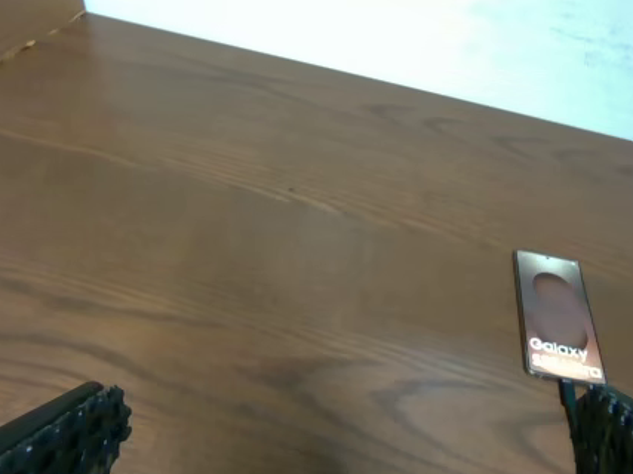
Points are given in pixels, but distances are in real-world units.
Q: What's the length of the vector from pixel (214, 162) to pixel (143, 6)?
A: 0.392 meters
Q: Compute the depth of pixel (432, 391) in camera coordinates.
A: 0.414 meters, roughly.
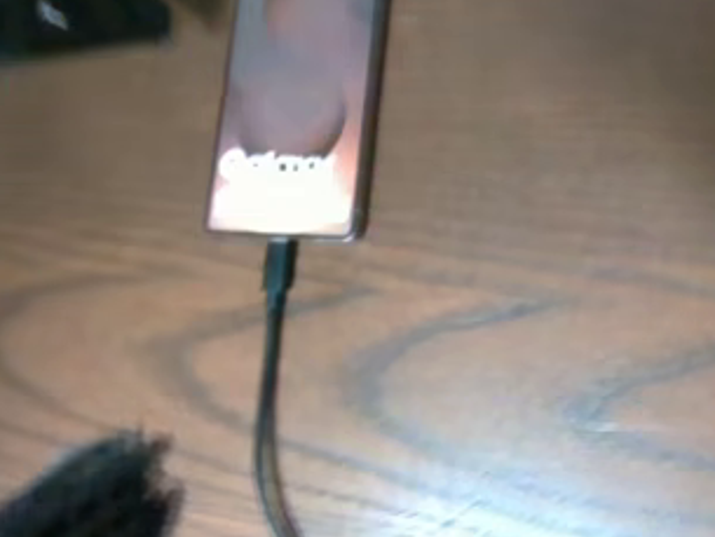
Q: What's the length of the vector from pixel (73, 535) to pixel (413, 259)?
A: 0.262 meters
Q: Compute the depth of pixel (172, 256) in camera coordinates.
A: 0.382 meters, roughly.
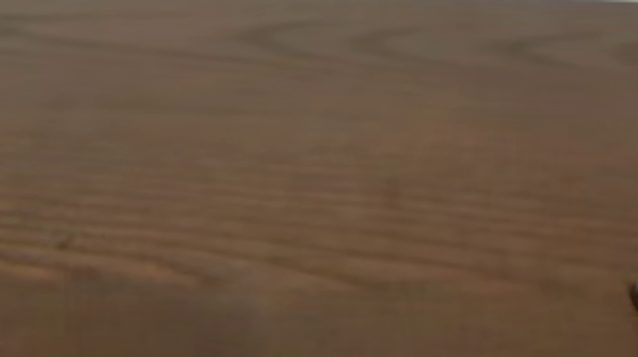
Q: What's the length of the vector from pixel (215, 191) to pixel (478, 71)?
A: 0.224 meters
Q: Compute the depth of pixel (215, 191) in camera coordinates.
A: 0.378 meters, roughly.
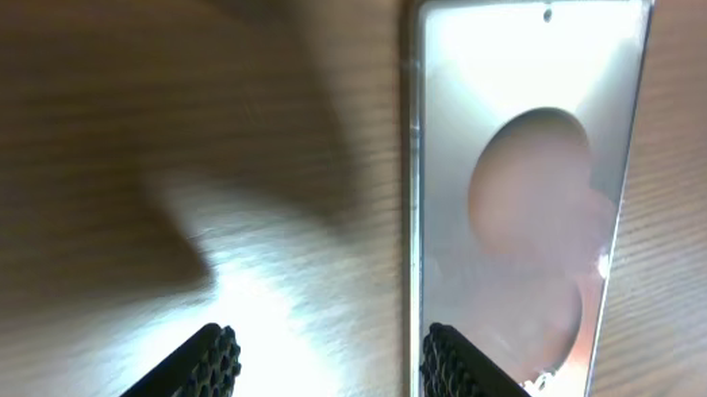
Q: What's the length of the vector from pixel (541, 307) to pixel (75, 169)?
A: 0.145 meters
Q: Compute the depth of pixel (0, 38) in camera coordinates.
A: 0.075 meters, roughly.
